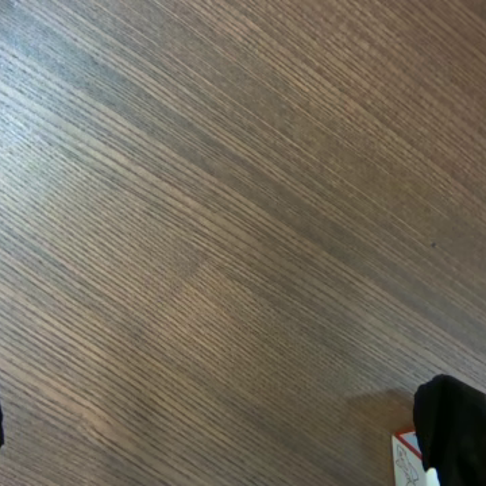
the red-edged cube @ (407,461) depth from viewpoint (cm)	21.2
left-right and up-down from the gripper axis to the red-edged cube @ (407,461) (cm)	right: 9.3 / down: 11.6
